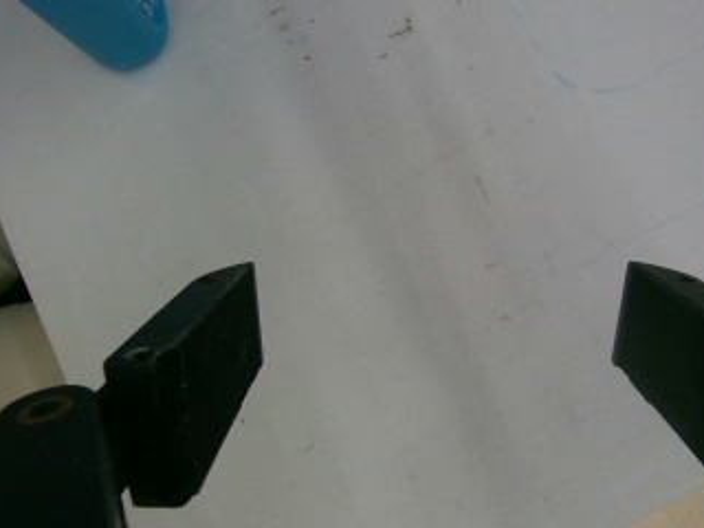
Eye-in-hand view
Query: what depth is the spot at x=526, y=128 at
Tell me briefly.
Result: Roughly 9.5 inches from the viewpoint.
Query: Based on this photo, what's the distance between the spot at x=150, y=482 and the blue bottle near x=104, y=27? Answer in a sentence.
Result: It comes to 9.1 inches.
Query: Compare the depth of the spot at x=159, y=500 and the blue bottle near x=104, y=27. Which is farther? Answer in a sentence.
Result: The blue bottle near x=104, y=27 lies farther out.
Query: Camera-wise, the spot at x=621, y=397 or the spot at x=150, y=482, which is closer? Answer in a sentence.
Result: That would be the spot at x=150, y=482.
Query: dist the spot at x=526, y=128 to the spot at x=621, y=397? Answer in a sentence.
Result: It comes to 5.7 inches.
